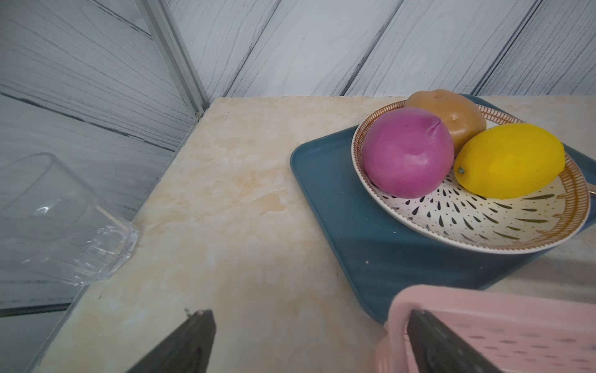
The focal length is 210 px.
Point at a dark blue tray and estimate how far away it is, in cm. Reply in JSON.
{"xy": [388, 258], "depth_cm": 18.6}
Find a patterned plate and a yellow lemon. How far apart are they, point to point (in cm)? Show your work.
Patterned plate: at (524, 224), depth ≈ 18.2 cm
Yellow lemon: at (510, 161), depth ≈ 17.3 cm
Gap across the image ≈ 5.5 cm
Depth gap = 18.2 - 17.3 = 0.9 cm
Straight-line distance = sqrt(gap across the image^2 + depth gap^2) = sqrt(5.5^2 + 0.9^2) = 5.6 cm
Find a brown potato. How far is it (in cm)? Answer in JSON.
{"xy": [458, 112], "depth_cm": 20.7}
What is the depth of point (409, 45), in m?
0.327
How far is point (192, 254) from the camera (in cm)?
20.3
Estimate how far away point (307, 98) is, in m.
0.374
